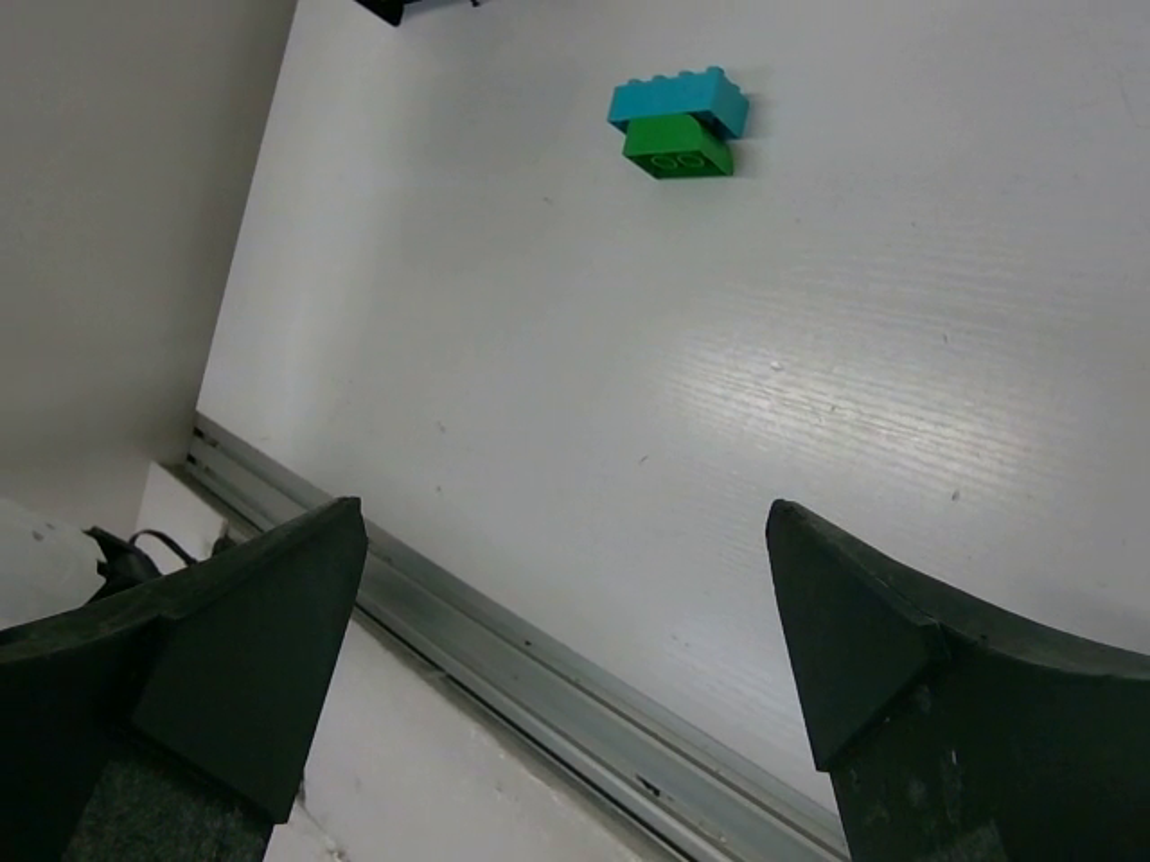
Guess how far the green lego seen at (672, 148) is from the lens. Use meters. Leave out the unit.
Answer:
0.335
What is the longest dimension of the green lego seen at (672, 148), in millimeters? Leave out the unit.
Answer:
50
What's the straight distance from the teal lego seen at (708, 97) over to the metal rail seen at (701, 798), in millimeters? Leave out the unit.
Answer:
323
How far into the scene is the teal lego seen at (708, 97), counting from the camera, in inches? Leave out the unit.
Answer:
12.8
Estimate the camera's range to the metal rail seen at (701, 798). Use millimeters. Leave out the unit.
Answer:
320
